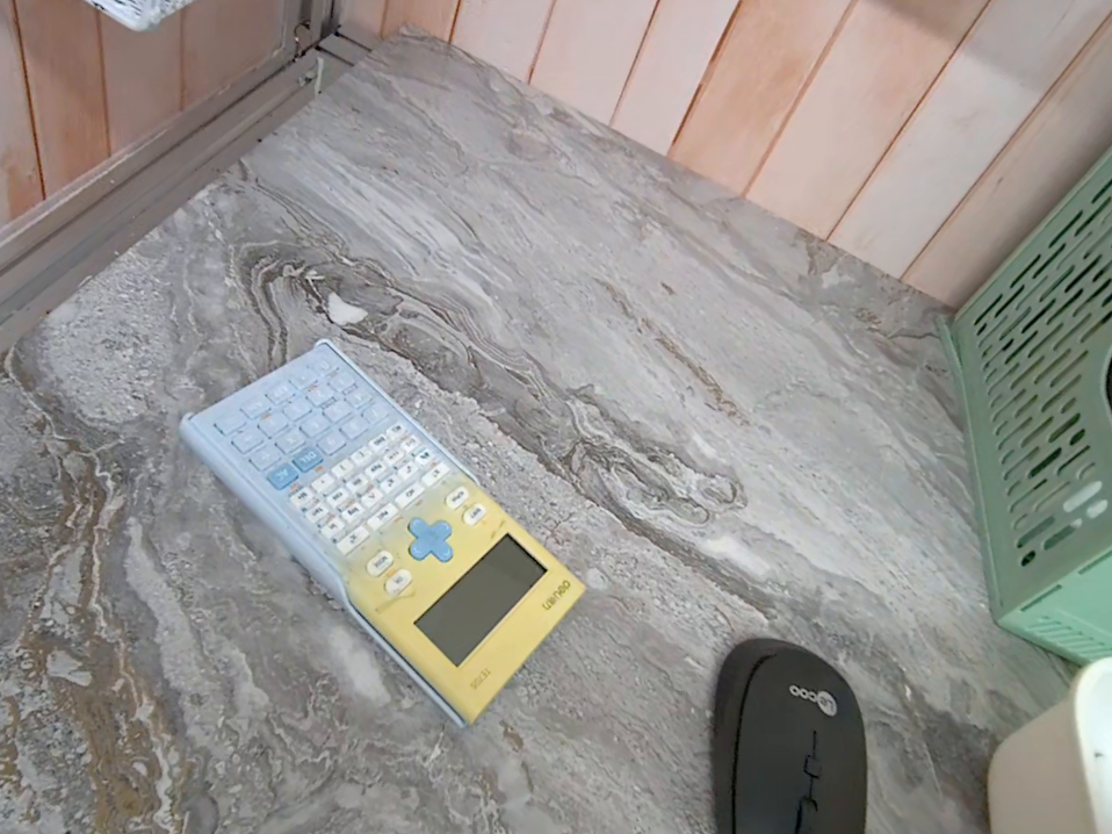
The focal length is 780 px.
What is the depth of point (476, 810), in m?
0.274
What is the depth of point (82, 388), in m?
0.325
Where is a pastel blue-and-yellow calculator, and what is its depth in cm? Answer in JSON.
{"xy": [408, 540], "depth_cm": 31.0}
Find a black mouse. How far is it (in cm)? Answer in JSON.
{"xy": [786, 710], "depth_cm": 30.2}
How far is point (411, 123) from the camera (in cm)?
51.6
